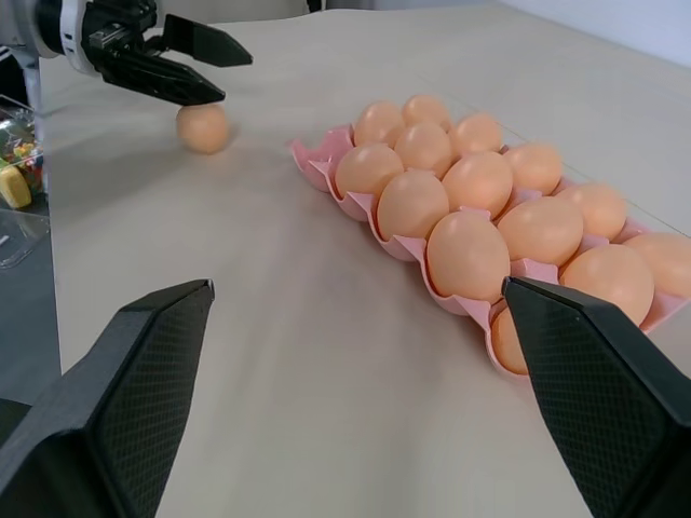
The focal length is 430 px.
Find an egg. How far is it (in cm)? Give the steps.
Location: (202, 128)
Edge pixels: (177, 133), (232, 127)
Apparent size = √((232 - 177)² + (133 - 127)²) = 55 px
Actual size ≈ 4.3 cm
Depth = focal length × actual size / apparent size = 430 × 4.3 / 55 = 33.6 cm
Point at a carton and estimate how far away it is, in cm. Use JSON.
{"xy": [313, 162], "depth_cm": 29.1}
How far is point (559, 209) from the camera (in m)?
0.222
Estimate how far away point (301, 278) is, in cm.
25.6
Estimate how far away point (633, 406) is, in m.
0.061
